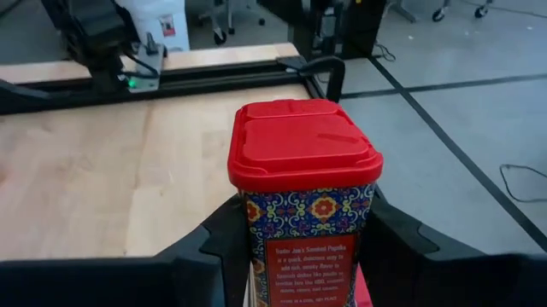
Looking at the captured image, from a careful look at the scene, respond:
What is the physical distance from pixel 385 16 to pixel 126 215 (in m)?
3.60

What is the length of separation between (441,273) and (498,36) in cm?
378.4

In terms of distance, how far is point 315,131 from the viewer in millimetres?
92

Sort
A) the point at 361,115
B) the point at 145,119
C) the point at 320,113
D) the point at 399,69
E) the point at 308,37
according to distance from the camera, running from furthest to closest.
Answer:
the point at 399,69 > the point at 308,37 > the point at 361,115 > the point at 145,119 > the point at 320,113

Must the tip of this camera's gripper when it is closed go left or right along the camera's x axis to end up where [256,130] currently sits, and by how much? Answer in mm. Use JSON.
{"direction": "left", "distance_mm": 17}

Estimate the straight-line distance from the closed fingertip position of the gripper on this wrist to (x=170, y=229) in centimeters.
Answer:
27.5

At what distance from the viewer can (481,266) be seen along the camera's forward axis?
1.78 inches

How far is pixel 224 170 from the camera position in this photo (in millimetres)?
402

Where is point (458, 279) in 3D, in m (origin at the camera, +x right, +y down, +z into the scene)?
(0.033, 0.023, 0.050)

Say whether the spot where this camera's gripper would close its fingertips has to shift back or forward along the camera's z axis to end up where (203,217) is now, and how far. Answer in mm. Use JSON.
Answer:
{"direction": "forward", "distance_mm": 239}

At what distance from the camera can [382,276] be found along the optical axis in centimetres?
7.8

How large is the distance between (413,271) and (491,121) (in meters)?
2.28

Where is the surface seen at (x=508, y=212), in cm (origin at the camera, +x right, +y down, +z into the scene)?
(113.2, 28.6, 133.5)

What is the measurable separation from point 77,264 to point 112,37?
0.50 metres

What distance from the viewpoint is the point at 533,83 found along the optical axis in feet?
7.16

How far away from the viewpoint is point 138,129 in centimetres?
46.0

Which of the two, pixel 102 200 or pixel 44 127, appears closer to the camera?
pixel 102 200

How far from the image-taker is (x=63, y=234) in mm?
327

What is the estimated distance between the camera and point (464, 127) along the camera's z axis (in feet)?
5.87

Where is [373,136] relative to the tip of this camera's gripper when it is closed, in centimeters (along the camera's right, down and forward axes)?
(59.5, -13.2, 160.4)

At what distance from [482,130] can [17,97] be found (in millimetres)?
2201

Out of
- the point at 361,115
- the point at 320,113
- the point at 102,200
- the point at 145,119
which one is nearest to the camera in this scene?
the point at 320,113

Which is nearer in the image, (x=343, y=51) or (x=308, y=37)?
(x=308, y=37)

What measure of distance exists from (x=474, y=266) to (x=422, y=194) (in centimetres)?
154.9

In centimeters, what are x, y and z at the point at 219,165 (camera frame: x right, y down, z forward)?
(-8.4, 1.6, 41.0)

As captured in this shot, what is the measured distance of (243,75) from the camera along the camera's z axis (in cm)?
56.2

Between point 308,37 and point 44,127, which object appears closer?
point 44,127
